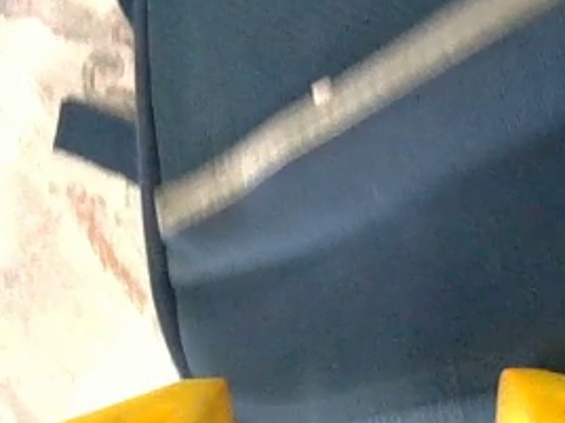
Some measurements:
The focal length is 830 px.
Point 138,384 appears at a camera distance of 37 cm.
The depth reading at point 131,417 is 9 cm.
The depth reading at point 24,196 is 42 cm.
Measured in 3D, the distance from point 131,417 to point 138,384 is 29 cm.
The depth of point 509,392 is 9 cm.
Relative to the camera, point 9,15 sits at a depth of 43 cm.
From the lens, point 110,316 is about 38 cm away.
